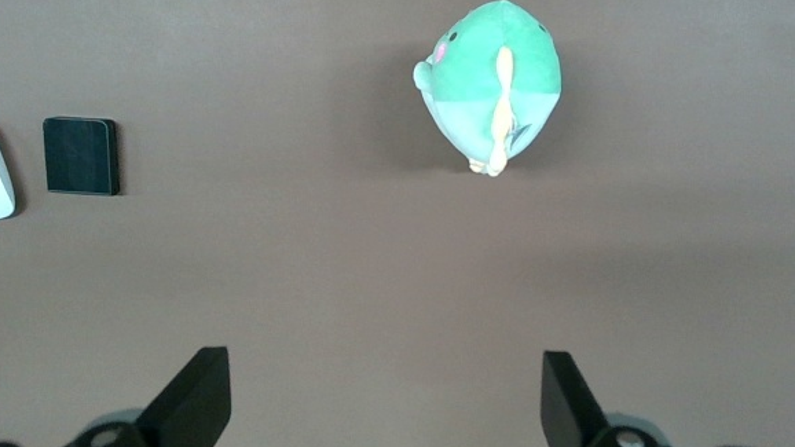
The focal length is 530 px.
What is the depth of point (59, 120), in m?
0.575
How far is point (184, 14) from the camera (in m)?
0.564
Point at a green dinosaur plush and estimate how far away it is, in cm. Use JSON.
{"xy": [491, 84], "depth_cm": 39.8}
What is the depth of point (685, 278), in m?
0.606
